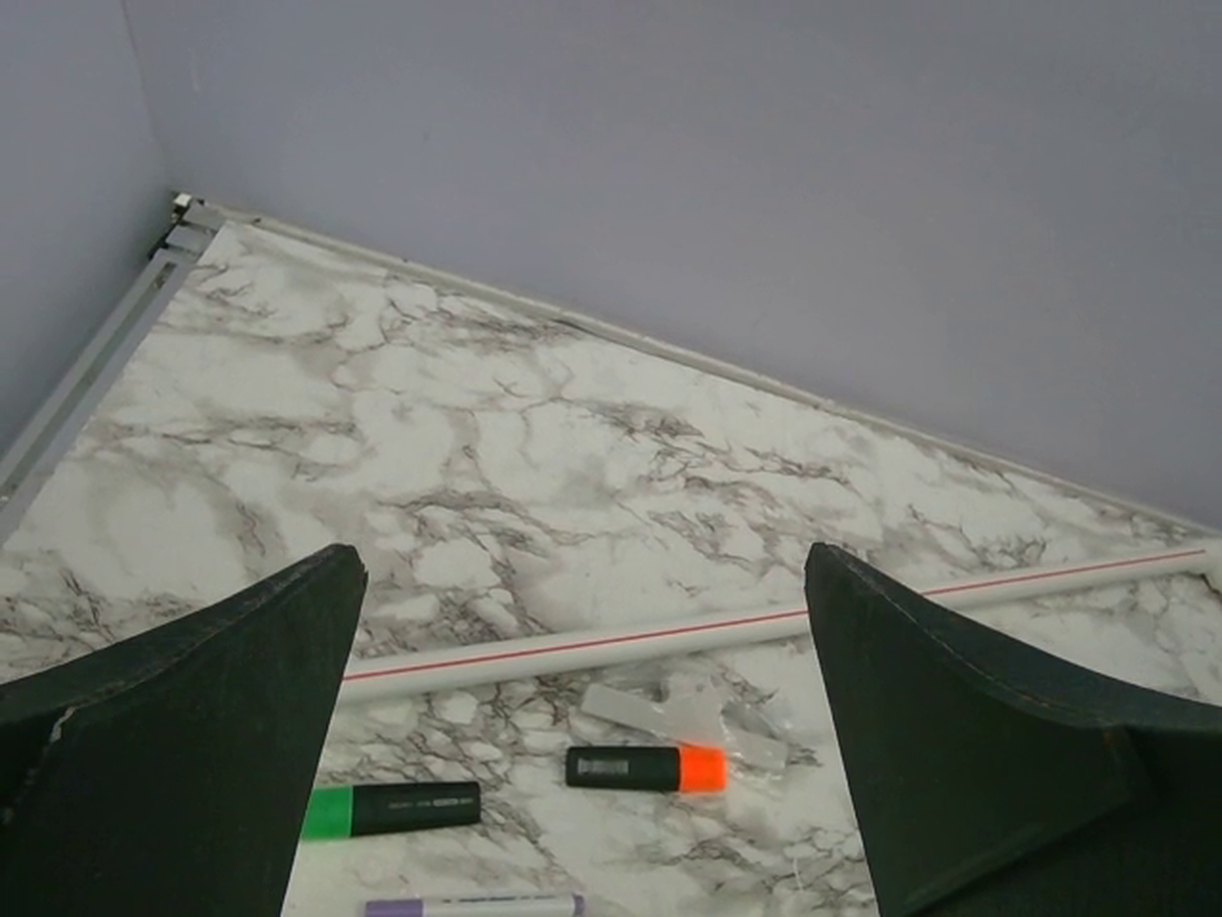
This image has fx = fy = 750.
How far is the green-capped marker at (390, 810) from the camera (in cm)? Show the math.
True size ≈ 2.7 cm
Endpoints: (389, 784), (392, 834)
Apparent size = sqrt((392 - 389)^2 + (834 - 784)^2) = 50 px
Distance from the camera = focal length * true size / apparent size = 750 * 2.7 / 50 = 40.5 cm
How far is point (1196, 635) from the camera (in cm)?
70.2
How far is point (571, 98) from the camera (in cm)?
51.7
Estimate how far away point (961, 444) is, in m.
0.745
